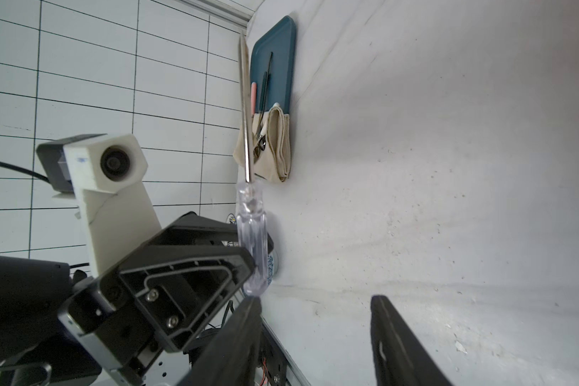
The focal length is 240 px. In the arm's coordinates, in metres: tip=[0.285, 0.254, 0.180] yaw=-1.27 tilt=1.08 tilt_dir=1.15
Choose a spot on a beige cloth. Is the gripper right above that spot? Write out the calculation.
Beige cloth: pixel (271, 165)
Going straight down, the gripper lands at: (487, 263)
Error right in the picture ≈ -0.367 m
Error up in the picture ≈ 0.125 m
Picture right, in the arm's axes = (cos(yaw), sin(yaw)) = (cos(-1.27), sin(-1.27)) = (0.296, -0.955)
Picture up, in the arm's axes = (-sin(yaw), cos(yaw)) = (0.955, 0.296)
Move = error right × picture right + error up × picture up = -0.367 × (0.296, -0.955) + 0.125 × (0.955, 0.296) = (0.011, 0.387) m
New position = tip + move = (0.285, 0.254) + (0.011, 0.387) = (0.296, 0.641) m
Length of the move = √(0.011² + 0.387²) = 0.387 m
Lined up (within 0.02 m)? 0.387 ≥ 0.02, so no
